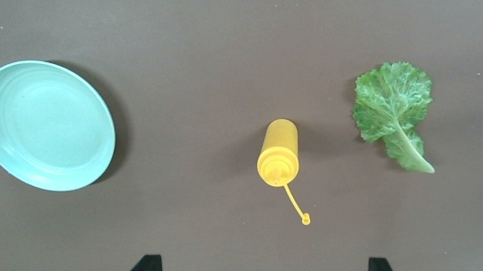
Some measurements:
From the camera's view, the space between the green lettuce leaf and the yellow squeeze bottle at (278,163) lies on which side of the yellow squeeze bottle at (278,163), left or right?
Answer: right
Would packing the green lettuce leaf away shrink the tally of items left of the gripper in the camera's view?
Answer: no
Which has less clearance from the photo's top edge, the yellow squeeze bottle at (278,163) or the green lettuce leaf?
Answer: the green lettuce leaf
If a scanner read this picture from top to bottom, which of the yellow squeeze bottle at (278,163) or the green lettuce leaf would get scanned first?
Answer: the green lettuce leaf
